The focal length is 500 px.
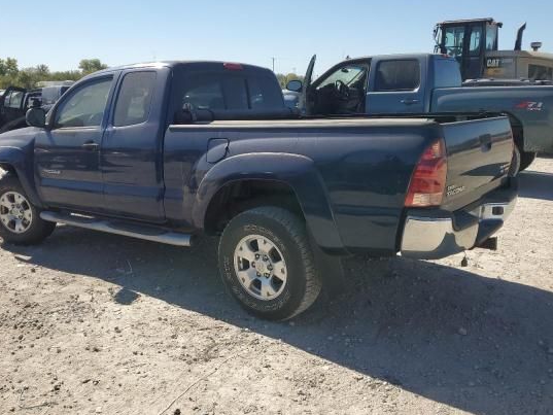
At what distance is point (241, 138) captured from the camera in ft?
11.5

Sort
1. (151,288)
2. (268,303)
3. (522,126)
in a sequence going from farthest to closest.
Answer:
(522,126)
(151,288)
(268,303)

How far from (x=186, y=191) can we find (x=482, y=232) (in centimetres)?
212

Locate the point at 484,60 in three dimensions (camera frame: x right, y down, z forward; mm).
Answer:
(5460, -3873, 13314)

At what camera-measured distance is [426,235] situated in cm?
293

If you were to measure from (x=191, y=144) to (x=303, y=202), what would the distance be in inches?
41.9

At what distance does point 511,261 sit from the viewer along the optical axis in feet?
15.5

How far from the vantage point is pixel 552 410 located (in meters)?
2.61

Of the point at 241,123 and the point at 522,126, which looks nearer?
the point at 241,123

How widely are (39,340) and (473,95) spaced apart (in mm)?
6710

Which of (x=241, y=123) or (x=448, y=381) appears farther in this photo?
(x=241, y=123)

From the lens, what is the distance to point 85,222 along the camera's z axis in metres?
4.62

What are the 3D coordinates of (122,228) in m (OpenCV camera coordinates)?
(-1.36, 0.18, 4.35)

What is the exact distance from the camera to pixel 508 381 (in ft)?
9.42

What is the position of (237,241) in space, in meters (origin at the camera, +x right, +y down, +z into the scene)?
(-0.28, 0.24, 3.58)

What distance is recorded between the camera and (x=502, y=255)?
4.88m

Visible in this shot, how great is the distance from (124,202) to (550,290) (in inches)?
141

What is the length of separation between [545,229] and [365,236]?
365 cm

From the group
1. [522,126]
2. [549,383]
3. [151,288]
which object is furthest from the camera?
[522,126]

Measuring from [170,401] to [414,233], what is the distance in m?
1.67

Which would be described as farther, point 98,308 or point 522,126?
point 522,126

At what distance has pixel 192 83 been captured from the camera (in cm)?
421

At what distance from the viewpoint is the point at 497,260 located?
15.7 ft
